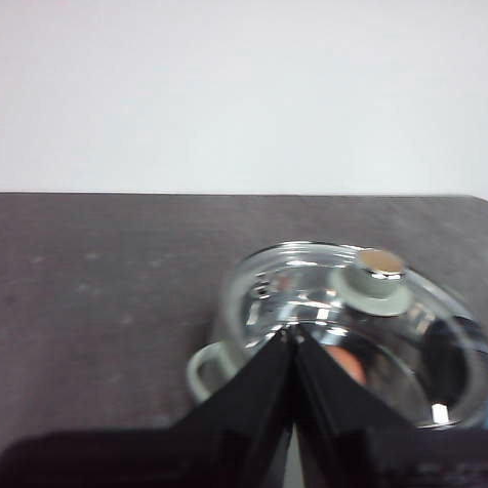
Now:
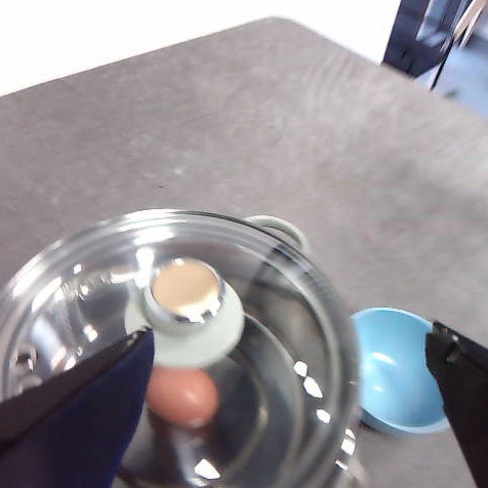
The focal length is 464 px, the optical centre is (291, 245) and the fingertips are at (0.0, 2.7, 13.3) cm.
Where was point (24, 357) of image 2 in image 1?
[260, 291]
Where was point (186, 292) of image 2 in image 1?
[379, 264]
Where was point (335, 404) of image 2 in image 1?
[473, 398]
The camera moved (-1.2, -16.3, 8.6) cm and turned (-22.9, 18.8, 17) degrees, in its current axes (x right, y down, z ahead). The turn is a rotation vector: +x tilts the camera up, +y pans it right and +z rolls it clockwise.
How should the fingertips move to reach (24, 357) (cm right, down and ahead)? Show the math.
Match in image 1: (260, 291)
Lens distortion: small
With the camera's turn undone = (260, 291) rotated by (22.9, -18.8, -17) degrees = (81, 131)
Shift in y = 131 − 357 = -226 px
Pixels from centre = 131 − 245 = -114 px
Depth = (focal length × move down − pixels from centre × move ahead) ÷ shift = (464 × (-16.3) − (-114) × 8.6) ÷ (-226) = (-7563.2 − (-980.4)) ÷ (-226) = -6582.8 ÷ (-226) = 29.1 cm
Right of the camera ≈ -16.6 cm
Down from the camera ≈ 6.9 cm
Offset = (right, down, depth) − fingertips = (-16.6, 6.9, 29.1) − (0.0, 2.7, 13.3) = (-16.6, 4.2, 15.8) cm
Would the fingertips close on that exact spot? no
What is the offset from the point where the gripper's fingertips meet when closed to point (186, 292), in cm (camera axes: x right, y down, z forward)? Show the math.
Match in image 1: (379, 264)
Lens distortion: small
With the camera's turn undone = (379, 264) rotated by (22.9, -18.8, -17) degrees = (199, 67)
Shift in y = 67 − 292 = -225 px
Pixels from centre = 67 − 245 = -178 px
Depth = (focal length × move down − pixels from centre × move ahead) ÷ shift = (464 × (-16.3) − (-178) × 8.6) ÷ (-225) = (-7563.2 − (-1530.8)) ÷ (-225) = -6032.4 ÷ (-225) = 26.8 cm
Right of the camera = (x − centre x) × depth ÷ focal length = (186 − 291) × 26.8 ÷ 464 = -6.1 cm
Down from the camera = (y − centre y) × depth ÷ focal length = (292 − 245) × 26.8 ÷ 464 = 2.7 cm
Offset = (right, down, depth) − fingertips = (-6.1, 2.7, 26.8) − (0.0, 2.7, 13.3) = (-6.1, 0.0, 13.5) cm
Would the fingertips close on that exact spot? no
